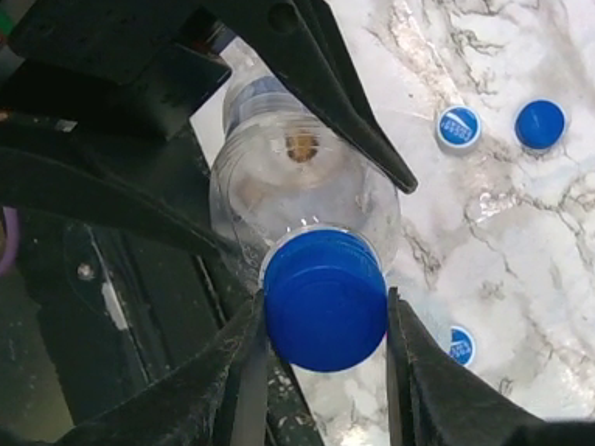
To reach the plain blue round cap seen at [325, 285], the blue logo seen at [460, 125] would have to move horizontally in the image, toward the left.
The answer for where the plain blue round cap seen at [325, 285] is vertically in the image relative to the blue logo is down.
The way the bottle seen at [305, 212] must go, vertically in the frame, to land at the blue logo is up.
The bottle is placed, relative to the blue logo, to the left in this shot.
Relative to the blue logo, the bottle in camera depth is closer.
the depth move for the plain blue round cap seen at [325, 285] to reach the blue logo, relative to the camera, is farther
